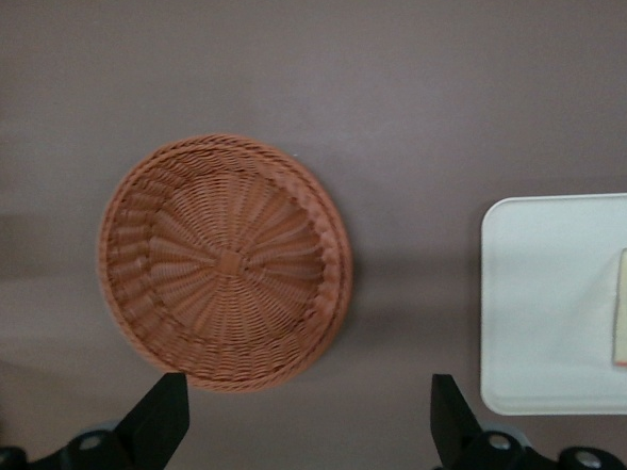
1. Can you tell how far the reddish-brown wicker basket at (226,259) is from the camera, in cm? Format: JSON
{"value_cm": 49.8}
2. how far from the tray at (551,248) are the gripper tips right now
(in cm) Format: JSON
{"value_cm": 40.8}
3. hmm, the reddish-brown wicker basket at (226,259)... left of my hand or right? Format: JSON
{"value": "left"}
